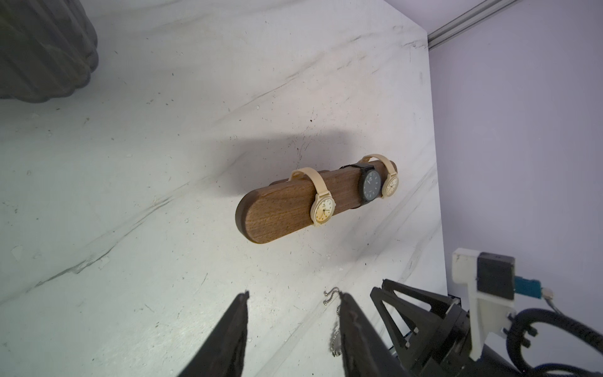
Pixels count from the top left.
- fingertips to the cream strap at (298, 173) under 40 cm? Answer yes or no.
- Yes.
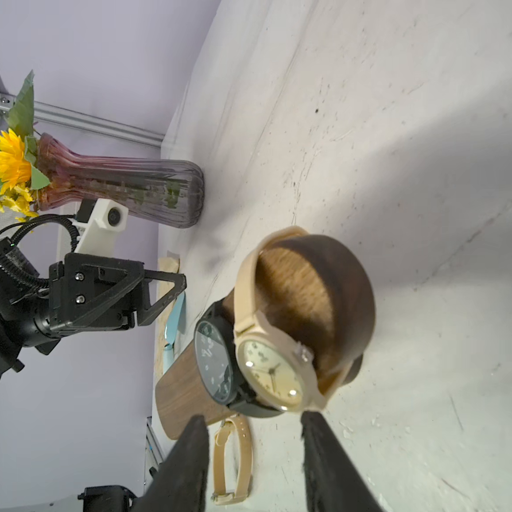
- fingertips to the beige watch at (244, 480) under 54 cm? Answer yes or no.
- Yes.
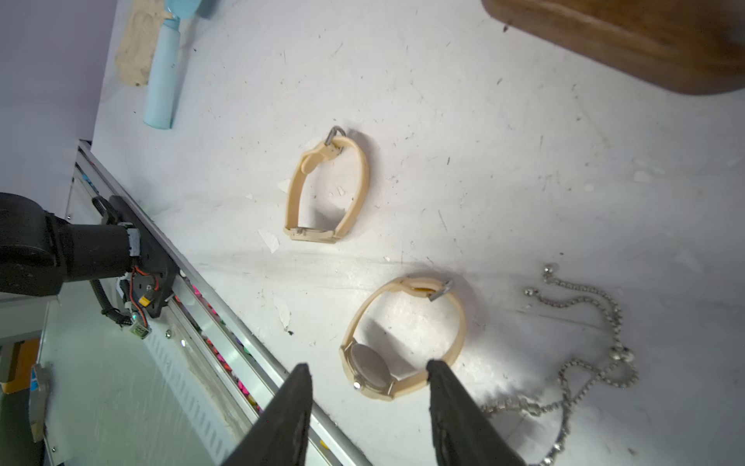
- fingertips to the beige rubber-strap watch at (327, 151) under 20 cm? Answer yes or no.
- Yes.
